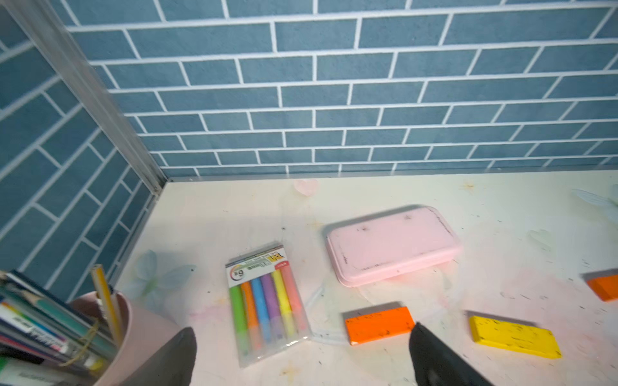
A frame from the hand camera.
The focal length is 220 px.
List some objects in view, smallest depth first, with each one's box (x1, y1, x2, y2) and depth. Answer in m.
- colored pencil: [22, 290, 117, 359]; 0.217 m
- pink pencil cup: [71, 292, 181, 386]; 0.225 m
- yellow rectangular block: [469, 316, 562, 359]; 0.273 m
- orange rectangular block: [345, 307, 415, 345]; 0.287 m
- colored pencil: [271, 270, 296, 338]; 0.300 m
- colored marker pack: [226, 246, 311, 367]; 0.302 m
- pink pencil case: [327, 207, 463, 287]; 0.333 m

